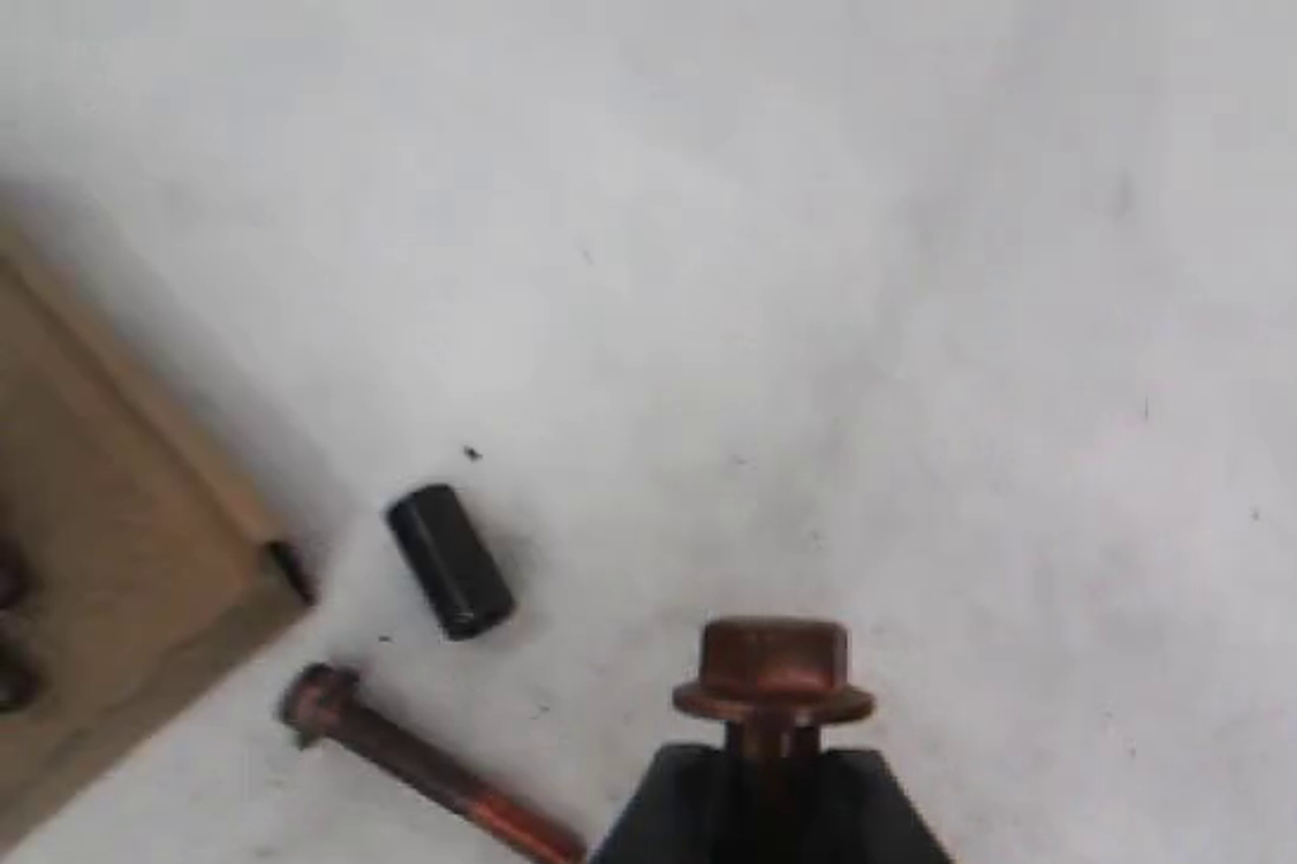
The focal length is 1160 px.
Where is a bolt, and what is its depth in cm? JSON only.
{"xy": [323, 708], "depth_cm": 25.5}
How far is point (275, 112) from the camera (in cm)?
30.4
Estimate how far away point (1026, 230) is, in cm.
31.9
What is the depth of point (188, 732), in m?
0.263
